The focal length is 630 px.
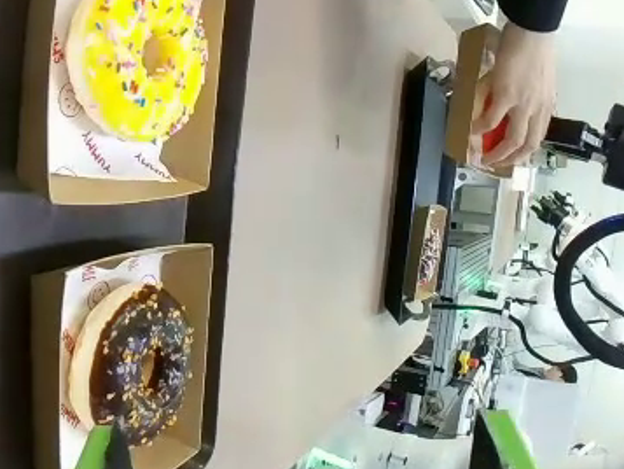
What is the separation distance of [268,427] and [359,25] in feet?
1.415

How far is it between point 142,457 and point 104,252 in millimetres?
127

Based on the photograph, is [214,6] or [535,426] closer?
[214,6]

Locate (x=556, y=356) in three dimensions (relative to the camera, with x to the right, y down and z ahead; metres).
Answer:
(1.024, 0.511, 2.489)

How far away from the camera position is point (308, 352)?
2.174ft

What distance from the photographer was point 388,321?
36.60 inches

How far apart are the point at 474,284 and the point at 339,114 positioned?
7.197ft

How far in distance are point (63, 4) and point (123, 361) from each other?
18.1cm

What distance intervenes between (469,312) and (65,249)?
2348 millimetres

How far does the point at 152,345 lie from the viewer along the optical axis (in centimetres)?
34.6

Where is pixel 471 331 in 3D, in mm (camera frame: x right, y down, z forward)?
(664, 406, 2572)

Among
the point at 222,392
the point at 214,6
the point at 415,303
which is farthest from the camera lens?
the point at 415,303

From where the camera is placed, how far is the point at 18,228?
287 mm

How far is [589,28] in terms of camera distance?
13.045ft

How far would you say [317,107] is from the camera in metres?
0.596

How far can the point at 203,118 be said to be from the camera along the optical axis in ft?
1.214

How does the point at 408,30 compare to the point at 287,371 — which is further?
the point at 408,30

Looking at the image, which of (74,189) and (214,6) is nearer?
(74,189)

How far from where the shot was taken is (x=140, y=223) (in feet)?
1.229

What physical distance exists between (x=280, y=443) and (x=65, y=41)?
475mm

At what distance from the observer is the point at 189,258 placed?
389 mm

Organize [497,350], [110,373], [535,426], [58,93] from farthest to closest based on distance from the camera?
[497,350]
[535,426]
[110,373]
[58,93]

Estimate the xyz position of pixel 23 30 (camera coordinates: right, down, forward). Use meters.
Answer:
(-0.137, -0.096, 0.269)
